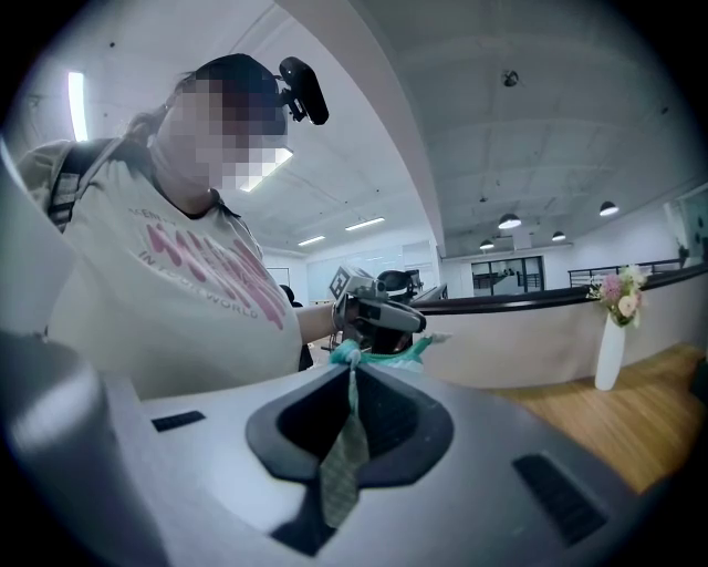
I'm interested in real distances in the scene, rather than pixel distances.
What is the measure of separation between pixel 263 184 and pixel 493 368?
4.29 metres

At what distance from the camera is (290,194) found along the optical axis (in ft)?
11.74

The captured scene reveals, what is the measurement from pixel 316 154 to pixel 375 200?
2.05 metres

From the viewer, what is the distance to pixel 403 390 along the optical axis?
0.07 meters

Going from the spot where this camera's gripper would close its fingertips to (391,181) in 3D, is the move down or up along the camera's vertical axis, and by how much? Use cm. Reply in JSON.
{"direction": "up", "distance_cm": 230.4}

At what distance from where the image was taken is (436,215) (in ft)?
8.04

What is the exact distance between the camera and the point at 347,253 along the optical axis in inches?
216.54

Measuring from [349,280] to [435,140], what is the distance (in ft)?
11.15

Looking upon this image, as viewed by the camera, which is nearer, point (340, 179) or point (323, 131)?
point (323, 131)

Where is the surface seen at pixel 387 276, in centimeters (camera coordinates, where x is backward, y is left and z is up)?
(-103.6, -21.4, 2.7)

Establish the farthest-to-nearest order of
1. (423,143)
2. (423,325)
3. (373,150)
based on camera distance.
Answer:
1. (373,150)
2. (423,143)
3. (423,325)

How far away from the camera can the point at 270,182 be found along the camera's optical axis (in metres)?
3.04

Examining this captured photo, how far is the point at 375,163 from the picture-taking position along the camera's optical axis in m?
2.87

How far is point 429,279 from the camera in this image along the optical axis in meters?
4.58

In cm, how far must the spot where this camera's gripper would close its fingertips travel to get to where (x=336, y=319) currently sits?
19.1

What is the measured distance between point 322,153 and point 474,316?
3.33 m

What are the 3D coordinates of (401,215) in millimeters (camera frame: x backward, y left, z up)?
(-4815, -1445, 1997)

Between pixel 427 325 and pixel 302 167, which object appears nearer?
pixel 427 325

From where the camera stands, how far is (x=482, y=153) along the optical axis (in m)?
2.26

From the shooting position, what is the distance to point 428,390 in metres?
0.06

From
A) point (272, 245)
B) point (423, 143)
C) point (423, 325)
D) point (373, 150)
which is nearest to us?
point (423, 325)

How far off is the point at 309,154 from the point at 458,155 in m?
2.83

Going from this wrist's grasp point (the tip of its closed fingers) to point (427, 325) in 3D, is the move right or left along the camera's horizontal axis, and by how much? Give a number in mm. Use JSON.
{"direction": "right", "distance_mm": 226}

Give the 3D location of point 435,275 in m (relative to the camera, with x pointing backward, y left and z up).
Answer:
(-4.457, -2.314, 0.152)

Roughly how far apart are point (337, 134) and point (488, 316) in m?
3.09

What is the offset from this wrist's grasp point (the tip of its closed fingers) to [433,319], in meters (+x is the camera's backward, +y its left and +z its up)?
(-0.349, -0.240, -0.061)

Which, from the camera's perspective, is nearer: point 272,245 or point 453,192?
point 453,192
